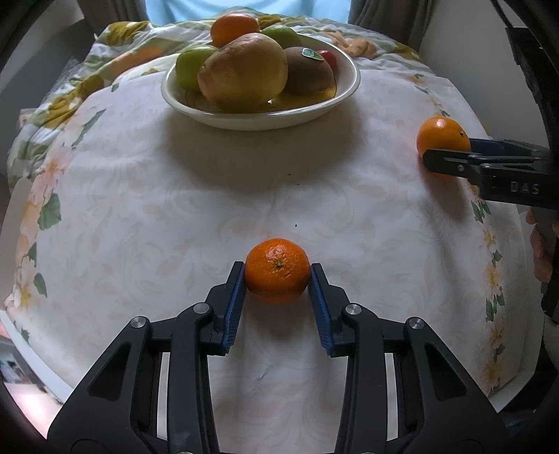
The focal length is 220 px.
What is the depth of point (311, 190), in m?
0.151
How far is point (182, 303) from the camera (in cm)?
11.8
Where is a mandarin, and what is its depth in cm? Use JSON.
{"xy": [277, 270], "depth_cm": 10.1}
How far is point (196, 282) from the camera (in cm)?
12.4
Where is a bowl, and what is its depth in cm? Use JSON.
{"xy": [260, 121], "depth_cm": 13.8}
